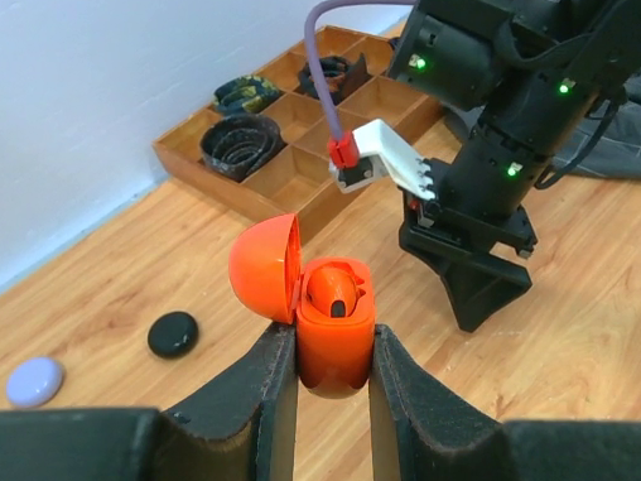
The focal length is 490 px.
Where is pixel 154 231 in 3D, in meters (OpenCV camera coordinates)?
(-0.200, -0.010, 0.603)

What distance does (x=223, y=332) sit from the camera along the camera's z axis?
479 mm

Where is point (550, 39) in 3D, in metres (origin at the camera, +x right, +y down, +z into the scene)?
(0.126, -0.109, 0.269)

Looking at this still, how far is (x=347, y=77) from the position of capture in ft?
2.055

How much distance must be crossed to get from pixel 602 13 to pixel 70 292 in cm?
55.3

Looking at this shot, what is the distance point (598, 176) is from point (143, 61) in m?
0.547

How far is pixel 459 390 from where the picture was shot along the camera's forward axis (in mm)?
392

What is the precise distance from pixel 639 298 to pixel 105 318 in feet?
1.697

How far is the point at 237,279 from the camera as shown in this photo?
12.4cm

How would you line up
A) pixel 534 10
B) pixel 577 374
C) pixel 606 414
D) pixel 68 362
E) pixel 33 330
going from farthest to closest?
pixel 33 330
pixel 68 362
pixel 577 374
pixel 606 414
pixel 534 10

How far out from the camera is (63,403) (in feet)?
1.501

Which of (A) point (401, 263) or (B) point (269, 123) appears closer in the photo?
(A) point (401, 263)

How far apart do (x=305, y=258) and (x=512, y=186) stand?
0.254m

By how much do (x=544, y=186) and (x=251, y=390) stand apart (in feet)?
1.173

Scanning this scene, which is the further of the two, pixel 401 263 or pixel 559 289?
pixel 401 263

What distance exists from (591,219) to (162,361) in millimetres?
448

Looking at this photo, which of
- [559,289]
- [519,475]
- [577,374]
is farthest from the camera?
[559,289]

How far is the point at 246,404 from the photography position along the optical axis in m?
0.081

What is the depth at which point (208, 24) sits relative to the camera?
2.174 ft

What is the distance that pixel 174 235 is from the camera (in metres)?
0.592

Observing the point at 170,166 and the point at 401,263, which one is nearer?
the point at 401,263

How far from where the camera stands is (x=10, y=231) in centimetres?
59.3

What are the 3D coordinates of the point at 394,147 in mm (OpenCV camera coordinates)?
(52, -66, 351)
